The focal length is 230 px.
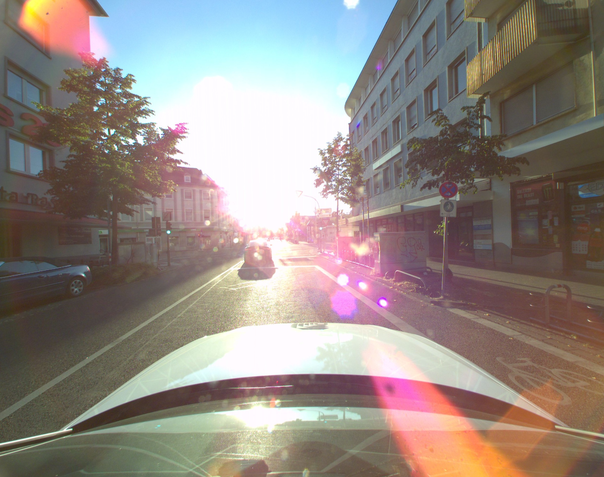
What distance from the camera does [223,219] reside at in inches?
1833

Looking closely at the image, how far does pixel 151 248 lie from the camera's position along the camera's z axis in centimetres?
1263

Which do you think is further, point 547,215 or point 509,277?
point 547,215

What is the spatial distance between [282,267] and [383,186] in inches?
453

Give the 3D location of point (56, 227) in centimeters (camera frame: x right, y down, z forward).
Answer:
(-1244, -46, 1127)

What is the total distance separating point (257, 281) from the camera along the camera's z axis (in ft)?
27.2

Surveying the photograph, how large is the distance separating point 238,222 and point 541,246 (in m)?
63.1

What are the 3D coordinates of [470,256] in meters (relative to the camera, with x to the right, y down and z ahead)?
(8.54, 0.98, 11.73)

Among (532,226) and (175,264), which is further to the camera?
(175,264)

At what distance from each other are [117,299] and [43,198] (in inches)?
347

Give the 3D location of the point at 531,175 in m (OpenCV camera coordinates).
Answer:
(7.91, -2.16, 7.95)

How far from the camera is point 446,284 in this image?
248 inches

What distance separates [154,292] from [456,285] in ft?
29.3

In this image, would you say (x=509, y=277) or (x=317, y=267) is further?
(x=317, y=267)

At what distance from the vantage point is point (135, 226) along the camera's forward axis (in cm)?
3523

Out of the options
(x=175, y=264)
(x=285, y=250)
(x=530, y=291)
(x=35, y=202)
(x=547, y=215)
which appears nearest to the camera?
(x=530, y=291)

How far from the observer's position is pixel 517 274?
7.50 m

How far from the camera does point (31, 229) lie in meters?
10.1

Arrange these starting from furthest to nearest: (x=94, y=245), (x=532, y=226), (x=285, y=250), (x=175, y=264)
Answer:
(x=285, y=250) > (x=175, y=264) > (x=94, y=245) > (x=532, y=226)

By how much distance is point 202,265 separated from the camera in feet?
48.5

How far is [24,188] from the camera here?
9924mm

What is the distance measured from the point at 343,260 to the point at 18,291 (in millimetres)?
12570

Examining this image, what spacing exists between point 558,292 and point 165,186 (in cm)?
1397
